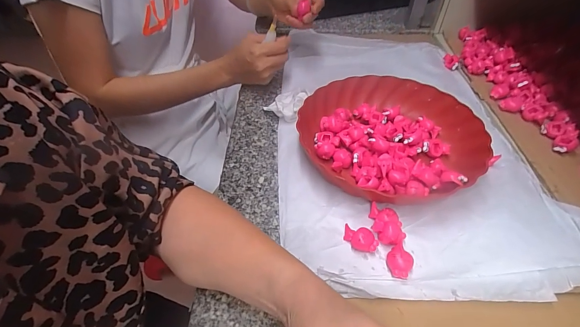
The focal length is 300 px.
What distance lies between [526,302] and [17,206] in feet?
1.382

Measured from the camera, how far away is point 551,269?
304 mm

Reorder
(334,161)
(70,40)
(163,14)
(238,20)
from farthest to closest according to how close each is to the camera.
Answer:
(238,20), (163,14), (70,40), (334,161)

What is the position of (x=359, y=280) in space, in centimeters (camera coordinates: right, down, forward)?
(6.9, 11.6, 30.2)

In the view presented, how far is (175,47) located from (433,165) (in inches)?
25.88

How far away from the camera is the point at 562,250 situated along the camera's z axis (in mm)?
316

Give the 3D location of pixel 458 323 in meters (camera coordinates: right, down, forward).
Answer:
(0.155, 0.147, 0.279)

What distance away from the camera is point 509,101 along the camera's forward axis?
480mm

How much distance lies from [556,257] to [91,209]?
433 mm

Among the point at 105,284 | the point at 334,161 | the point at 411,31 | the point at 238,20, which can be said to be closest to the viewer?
the point at 105,284

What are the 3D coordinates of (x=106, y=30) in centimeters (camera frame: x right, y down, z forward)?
(-31.0, -22.5, 51.3)

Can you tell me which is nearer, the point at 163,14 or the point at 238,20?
the point at 163,14

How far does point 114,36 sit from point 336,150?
1.461 feet

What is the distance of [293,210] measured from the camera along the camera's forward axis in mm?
369

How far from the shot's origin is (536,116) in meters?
0.459

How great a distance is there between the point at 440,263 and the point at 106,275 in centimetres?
31.4

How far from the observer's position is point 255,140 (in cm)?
47.4

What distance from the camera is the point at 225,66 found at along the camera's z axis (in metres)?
0.539

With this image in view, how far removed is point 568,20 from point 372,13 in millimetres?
386

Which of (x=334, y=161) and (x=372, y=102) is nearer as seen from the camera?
(x=334, y=161)

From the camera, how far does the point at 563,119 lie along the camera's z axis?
44.0 cm

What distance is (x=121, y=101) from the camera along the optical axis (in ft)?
1.793
